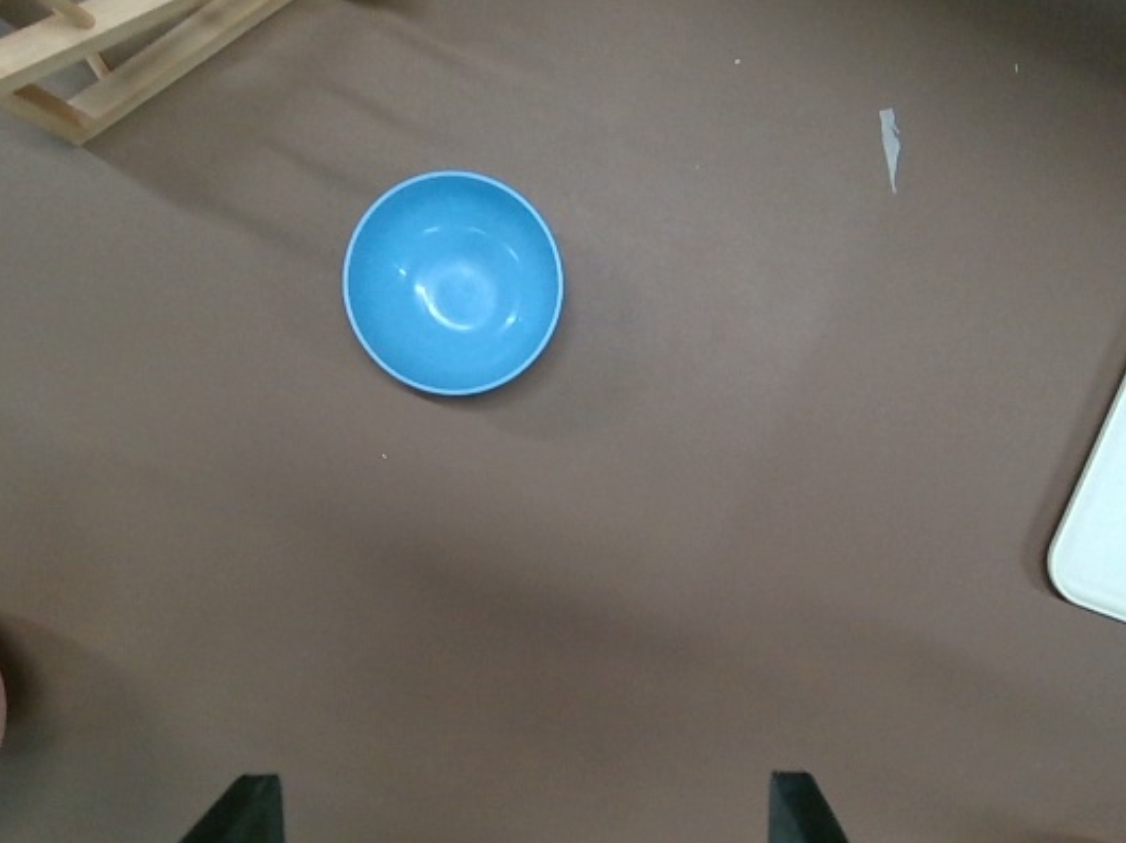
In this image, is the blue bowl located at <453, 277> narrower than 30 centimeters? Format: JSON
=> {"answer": true}
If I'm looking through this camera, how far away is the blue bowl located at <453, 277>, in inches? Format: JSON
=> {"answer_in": 21}
